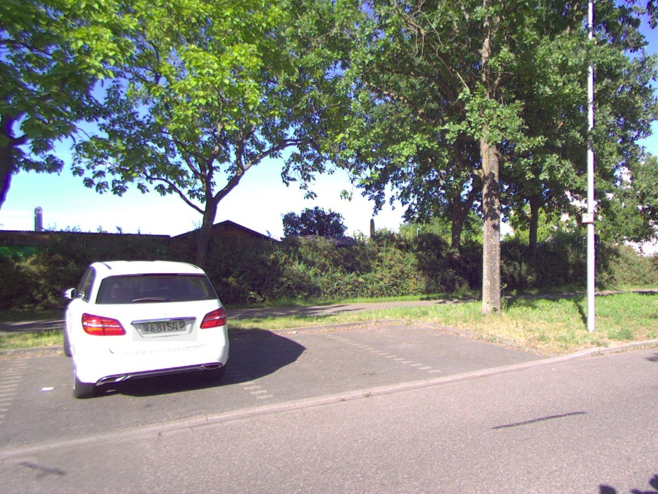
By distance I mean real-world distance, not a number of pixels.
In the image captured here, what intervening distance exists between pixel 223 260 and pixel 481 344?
946cm

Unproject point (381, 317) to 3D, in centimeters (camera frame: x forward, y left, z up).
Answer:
(1124, -134, -171)

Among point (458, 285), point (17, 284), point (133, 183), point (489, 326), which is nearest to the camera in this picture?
point (489, 326)

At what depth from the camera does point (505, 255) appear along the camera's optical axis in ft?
71.4

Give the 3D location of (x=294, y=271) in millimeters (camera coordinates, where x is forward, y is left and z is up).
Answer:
(15813, 1209, -836)

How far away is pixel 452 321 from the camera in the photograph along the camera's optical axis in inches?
406

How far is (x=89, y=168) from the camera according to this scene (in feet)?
55.5

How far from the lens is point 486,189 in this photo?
10340 mm

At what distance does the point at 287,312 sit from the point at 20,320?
6.02 m

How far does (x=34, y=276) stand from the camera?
1251 centimetres

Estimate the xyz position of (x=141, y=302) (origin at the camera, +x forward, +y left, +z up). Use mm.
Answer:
(5248, 2134, -609)

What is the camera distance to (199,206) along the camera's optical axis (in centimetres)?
1638

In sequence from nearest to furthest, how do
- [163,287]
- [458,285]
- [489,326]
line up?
1. [163,287]
2. [489,326]
3. [458,285]

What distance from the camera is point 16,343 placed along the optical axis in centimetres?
785

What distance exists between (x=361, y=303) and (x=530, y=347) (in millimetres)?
6796

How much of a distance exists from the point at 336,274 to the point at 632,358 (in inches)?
413

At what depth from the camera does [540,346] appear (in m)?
8.10

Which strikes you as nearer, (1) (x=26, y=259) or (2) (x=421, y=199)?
(1) (x=26, y=259)

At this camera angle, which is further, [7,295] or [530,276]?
[530,276]

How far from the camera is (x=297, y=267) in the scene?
53.1 feet

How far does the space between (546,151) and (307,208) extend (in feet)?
60.6

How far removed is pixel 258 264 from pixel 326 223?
12.8 m

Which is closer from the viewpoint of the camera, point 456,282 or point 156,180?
point 156,180
